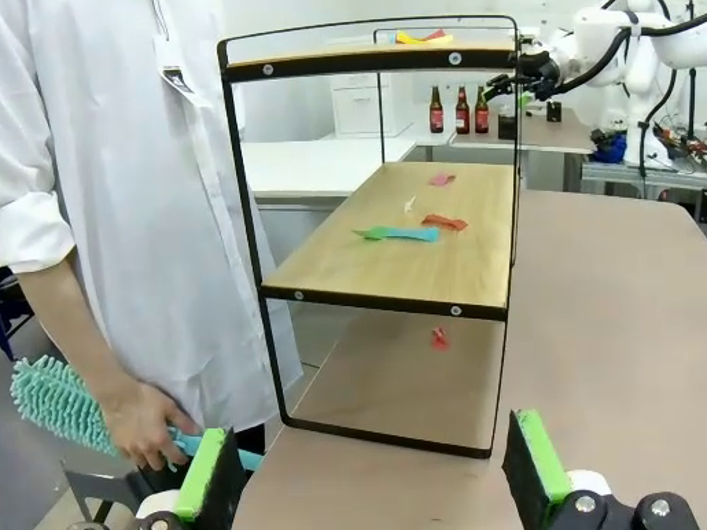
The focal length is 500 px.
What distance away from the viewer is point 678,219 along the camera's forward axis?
89.7cm

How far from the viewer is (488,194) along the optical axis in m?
0.569

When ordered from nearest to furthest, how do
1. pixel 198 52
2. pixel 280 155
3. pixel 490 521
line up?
pixel 490 521 → pixel 198 52 → pixel 280 155

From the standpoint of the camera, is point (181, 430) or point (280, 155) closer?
point (181, 430)

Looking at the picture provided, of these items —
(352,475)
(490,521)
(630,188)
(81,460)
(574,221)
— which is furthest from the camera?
(630,188)

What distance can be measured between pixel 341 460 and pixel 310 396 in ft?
0.332

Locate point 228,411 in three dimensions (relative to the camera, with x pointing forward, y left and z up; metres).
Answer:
(0.680, 0.179, -0.210)

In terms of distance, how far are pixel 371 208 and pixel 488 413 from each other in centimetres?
25.4

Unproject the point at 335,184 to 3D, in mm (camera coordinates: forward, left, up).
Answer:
(1211, 43, 197)

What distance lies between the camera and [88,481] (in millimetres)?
924

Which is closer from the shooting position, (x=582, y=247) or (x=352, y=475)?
(x=352, y=475)

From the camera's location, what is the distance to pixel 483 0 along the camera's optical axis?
106.92 inches

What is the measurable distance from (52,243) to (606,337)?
64.4 cm

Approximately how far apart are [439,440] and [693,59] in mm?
1041

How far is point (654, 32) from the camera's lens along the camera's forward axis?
2.847 ft

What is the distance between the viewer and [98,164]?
0.476 m

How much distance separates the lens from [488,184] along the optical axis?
60.3 cm

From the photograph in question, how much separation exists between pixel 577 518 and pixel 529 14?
3.225m

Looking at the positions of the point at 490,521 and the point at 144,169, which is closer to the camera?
the point at 490,521

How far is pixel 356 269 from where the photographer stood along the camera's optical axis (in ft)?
1.376

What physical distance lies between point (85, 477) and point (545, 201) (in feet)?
3.839

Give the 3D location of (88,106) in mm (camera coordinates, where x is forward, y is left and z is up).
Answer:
(457, 278, 170)

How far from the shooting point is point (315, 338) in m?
2.085
